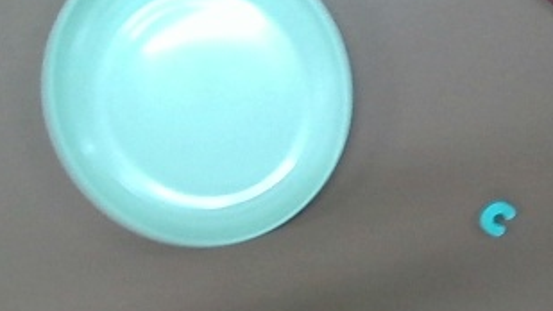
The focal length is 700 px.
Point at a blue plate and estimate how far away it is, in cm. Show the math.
Position in the image: (197, 74)
Edges: (43, 91), (351, 91)
Span in pixels = 351 - 43 = 308 px
True span: about 19.9 cm
Distance from the camera = focal length * true span / span in pixels = 700 * 19.9 / 308 = 45.2 cm
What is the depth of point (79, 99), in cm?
45.6
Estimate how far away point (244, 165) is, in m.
0.480
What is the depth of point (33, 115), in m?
0.473
